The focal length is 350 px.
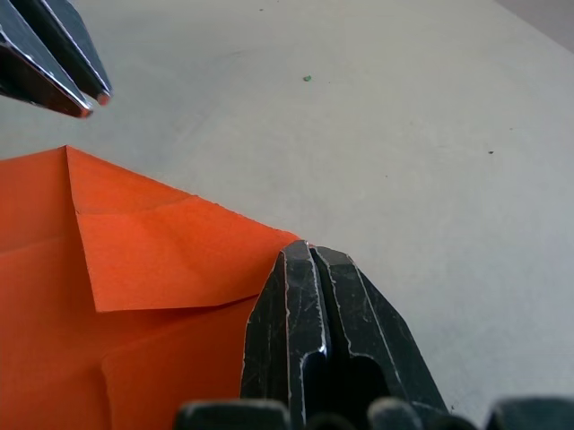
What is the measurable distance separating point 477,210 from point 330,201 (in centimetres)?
5.3

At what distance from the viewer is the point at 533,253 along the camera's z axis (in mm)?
115

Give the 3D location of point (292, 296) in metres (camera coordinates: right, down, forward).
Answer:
(0.001, 0.016, 0.068)

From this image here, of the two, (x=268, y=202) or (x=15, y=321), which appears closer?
(x=15, y=321)

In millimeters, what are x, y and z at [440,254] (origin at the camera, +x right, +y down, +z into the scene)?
(49, 13, 111)

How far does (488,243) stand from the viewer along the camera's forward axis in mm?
115

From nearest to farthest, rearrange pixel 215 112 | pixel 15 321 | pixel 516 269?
pixel 15 321, pixel 516 269, pixel 215 112

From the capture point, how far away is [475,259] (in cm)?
11.1

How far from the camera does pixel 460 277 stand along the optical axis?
4.21 inches

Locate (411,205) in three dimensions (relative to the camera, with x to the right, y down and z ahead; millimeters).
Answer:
(43, -2, 120)

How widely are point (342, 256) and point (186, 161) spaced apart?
6.6 centimetres

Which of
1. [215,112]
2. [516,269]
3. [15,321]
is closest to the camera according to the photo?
[15,321]

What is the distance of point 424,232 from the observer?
115 mm

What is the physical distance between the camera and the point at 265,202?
116mm

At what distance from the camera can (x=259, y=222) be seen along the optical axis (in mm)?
112

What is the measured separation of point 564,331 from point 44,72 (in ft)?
0.526

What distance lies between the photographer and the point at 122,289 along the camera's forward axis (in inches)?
3.66

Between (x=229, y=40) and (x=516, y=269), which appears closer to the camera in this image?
(x=516, y=269)

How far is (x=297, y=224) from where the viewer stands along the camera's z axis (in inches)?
4.42

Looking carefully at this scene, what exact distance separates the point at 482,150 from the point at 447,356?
8.6 centimetres

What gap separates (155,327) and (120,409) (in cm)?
1.9

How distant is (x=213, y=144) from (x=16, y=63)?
0.197 ft
